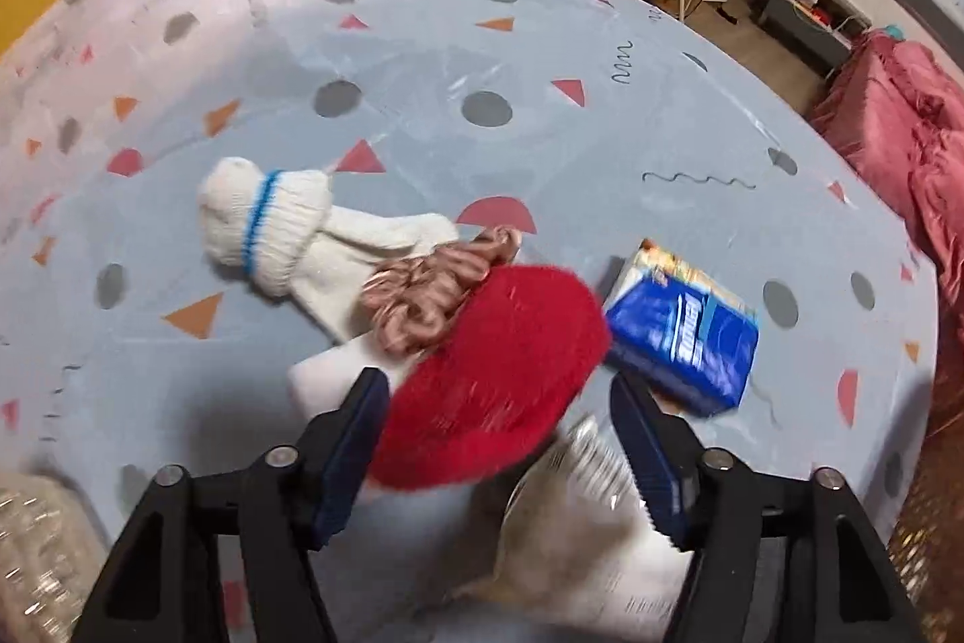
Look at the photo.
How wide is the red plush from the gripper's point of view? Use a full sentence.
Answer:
The red plush is approximately 4.3 cm in width.
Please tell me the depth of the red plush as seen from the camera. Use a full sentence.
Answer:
The red plush appears at a camera distance of 11.8 cm.
